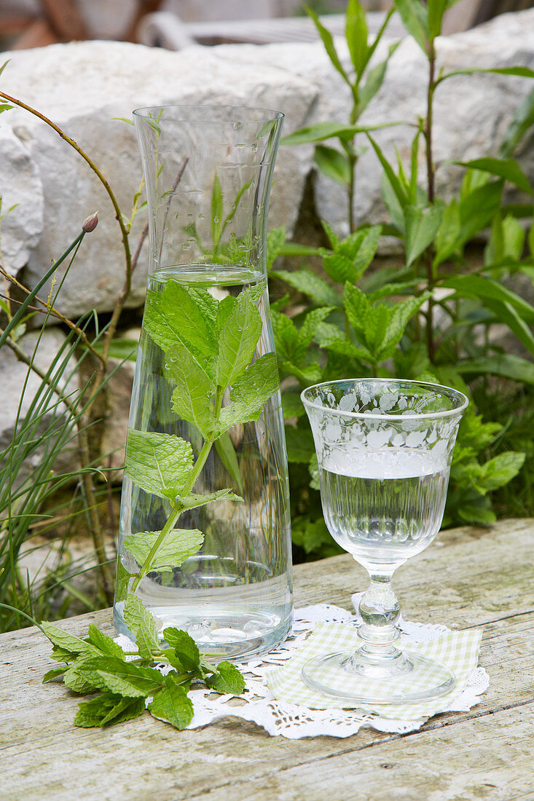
A ruler laid along the glass carafe would read about 27.1 cm.
The estimate for the length of the white lace doily is 17.2 cm.
A ruler laid along the stemmed wine glass would read about 15.3 cm.
From where the picture was taken, the white lace doily is about 59.0 cm away.
